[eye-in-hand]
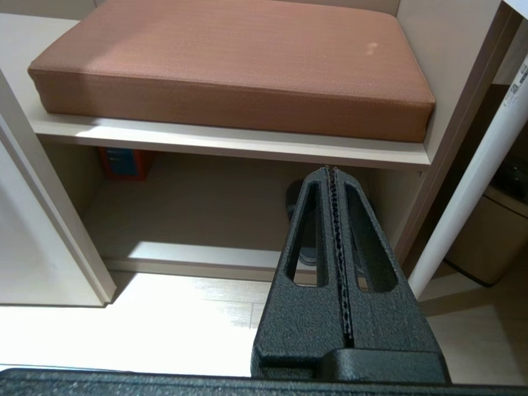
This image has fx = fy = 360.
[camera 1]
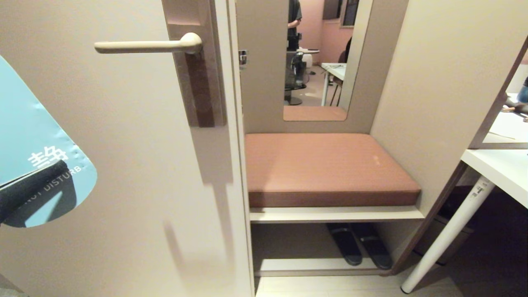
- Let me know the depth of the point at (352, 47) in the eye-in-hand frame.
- 27.0 in
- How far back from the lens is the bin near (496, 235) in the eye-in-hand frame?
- 30.1 in
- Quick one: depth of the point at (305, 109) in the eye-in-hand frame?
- 23.6 in
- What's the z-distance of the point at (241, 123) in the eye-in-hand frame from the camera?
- 24.9 in
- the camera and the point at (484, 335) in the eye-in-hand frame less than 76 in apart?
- yes
